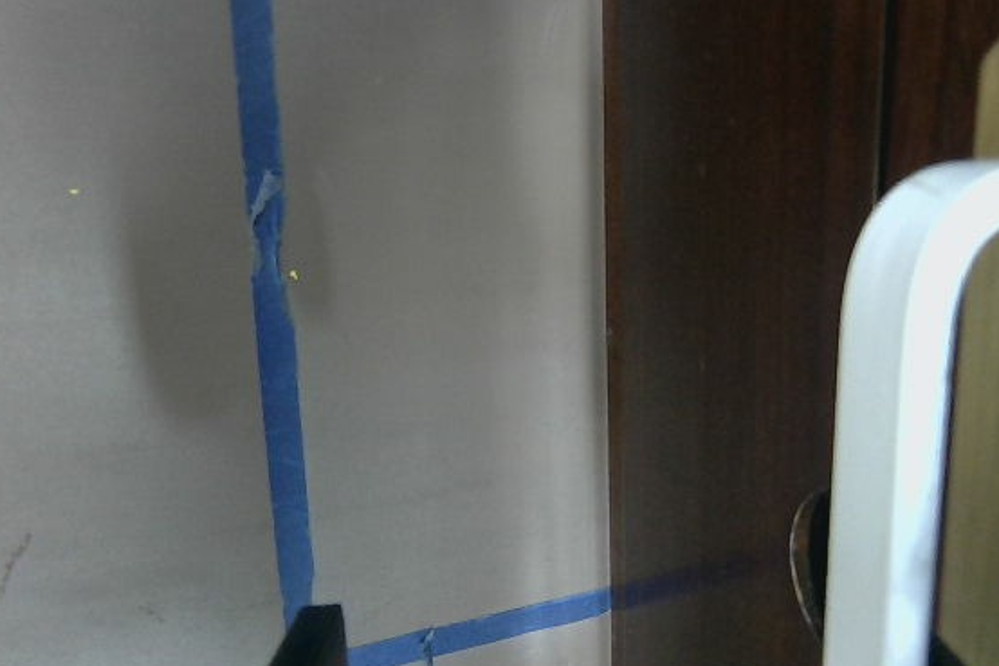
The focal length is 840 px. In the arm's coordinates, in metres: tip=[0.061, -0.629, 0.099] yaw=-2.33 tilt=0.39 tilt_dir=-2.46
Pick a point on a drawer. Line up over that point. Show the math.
Drawer: pixel (929, 9)
Spot straight below the gripper: (442, 456)
Gap right in the image ≈ 0.055 m
Gap up in the image ≈ 0.110 m
Image right, in the arm's axes = (cos(yaw), sin(yaw)) = (cos(-2.33), sin(-2.33)) = (-0.688, -0.725)
Image up, in the arm's axes = (-sin(yaw), cos(yaw)) = (0.725, -0.688)
Move = gap right * image right + gap up * image up = 0.055 * (-0.688, -0.725) + 0.110 * (0.725, -0.688) = (0.042, -0.116) m
New position = tip + move = (0.061, -0.629) + (0.042, -0.116) = (0.103, -0.745) m
Distance to move = sqrt(0.042^2 + (-0.116)^2) = 0.123 m
Lined up to begin with (within 0.02 m)? 0.123 >= 0.02, so no
